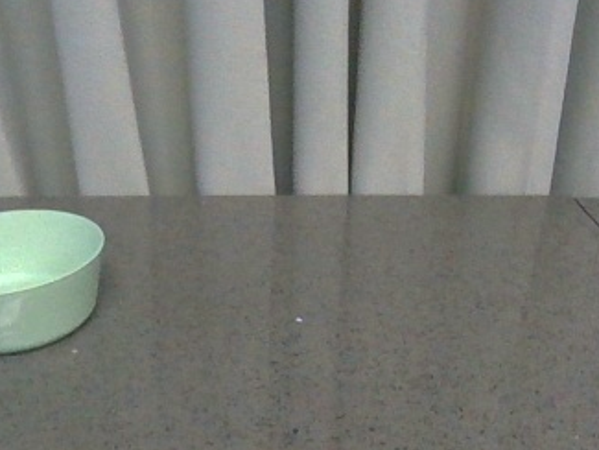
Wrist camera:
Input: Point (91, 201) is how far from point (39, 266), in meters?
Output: 0.142 meters
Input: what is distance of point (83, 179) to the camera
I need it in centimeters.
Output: 62.7 centimeters
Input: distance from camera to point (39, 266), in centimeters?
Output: 47.4 centimeters
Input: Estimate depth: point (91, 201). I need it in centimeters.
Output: 60.8 centimeters
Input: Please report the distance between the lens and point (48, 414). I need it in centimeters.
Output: 34.7 centimeters
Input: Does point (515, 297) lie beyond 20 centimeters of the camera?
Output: yes
